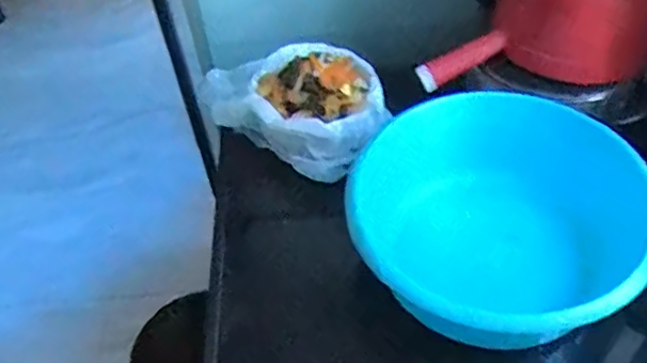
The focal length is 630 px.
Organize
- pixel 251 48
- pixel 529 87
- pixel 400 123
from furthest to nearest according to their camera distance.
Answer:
pixel 251 48, pixel 529 87, pixel 400 123

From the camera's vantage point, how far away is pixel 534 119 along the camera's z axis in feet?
2.41

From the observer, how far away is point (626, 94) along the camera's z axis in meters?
0.78

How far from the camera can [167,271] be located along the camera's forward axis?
1.90 m

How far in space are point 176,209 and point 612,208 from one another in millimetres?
1492

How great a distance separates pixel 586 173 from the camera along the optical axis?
29.14 inches

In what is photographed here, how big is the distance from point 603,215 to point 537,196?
0.250 feet

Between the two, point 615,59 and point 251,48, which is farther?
point 251,48

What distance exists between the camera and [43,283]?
5.729 ft

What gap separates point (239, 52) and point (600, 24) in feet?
1.96

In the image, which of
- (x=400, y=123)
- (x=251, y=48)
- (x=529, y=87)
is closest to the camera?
(x=400, y=123)

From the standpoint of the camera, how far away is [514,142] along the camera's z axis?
742 mm

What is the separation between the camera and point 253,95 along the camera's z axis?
0.84 meters

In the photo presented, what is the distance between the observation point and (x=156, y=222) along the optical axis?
1.98 m

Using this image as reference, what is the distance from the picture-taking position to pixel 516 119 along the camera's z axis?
0.73m

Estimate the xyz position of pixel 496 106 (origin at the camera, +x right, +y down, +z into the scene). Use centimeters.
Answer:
(20.0, -8.7, 73.1)

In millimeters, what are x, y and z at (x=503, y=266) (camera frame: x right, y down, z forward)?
(203, 96, 713)

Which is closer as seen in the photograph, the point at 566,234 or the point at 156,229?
the point at 566,234

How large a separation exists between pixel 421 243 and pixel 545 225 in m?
0.16

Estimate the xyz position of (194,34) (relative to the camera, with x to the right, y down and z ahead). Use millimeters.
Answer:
(-209, -239, 1030)

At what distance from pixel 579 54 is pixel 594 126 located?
0.09 meters

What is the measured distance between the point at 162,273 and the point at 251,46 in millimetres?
1005

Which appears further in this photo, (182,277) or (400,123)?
(182,277)
